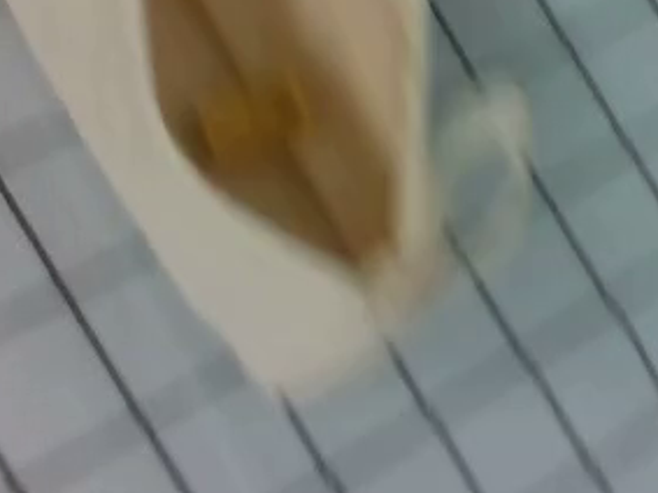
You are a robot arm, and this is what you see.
(1) How far back from the lens is the eraser at pixel (247, 129)? Roughly is fine. Say it as you would aloud.
Solution: Eighteen inches.
(2) Which object has the greater depth, the spot at (531, 373) or the pencil case at pixel (101, 22)?
Solution: The spot at (531, 373).
(3) Between the spot at (621, 59) and the spot at (303, 33), which is at greater depth?
Solution: The spot at (621, 59).
(4) How far apart, point to point, are the pencil case at pixel (101, 22) and the eraser at pixel (247, 129)? Roughly is fine. Say it as you would aloud.
Solution: Three inches.
(5) how far is it the spot at (619, 368) to the spot at (621, 59)
Roughly is fine. Say it as you would aloud.
Solution: Five inches.
(6) Camera-to-spot at (315, 170) range? Roughly is fine. Say it as you would aloud.
Solution: Eighteen inches.
(7) Give me the range from the camera to the spot at (26, 247). Roughly is fine. Say it as you would aloud.
Solution: Seventeen inches.
(8) What distance is the spot at (210, 410) from the camera at? Roughly is fine. Say it as you would aloud.
Solution: Eighteen inches.
